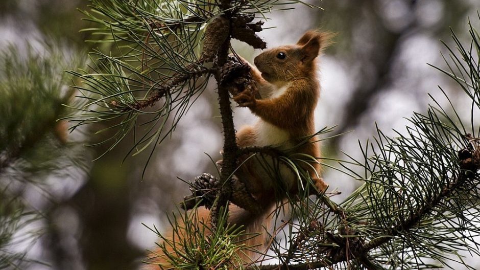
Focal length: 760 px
I need to know: is the small pine cone located at x=215, y=37 nearer the camera than the red squirrel located at x=282, y=112 is?
yes
Work out how far the spot at x=331, y=221 is from the camera's viewpoint. I need it in cm. A rough figure will do. Reply in plain English.
The spot at x=331, y=221 appears at a camera distance of 65 centimeters.
Which has the larger depth value, the spot at x=221, y=66 or the spot at x=34, y=128? Reply in plain English.
Between the spot at x=34, y=128 and the spot at x=221, y=66, the one that lies farther from the camera is the spot at x=34, y=128.
Along the viewing direction, how far away is the spot at x=20, y=96, in cm? A rough figure will do. Reply in plain English.
The spot at x=20, y=96 is at a depth of 77 centimeters.
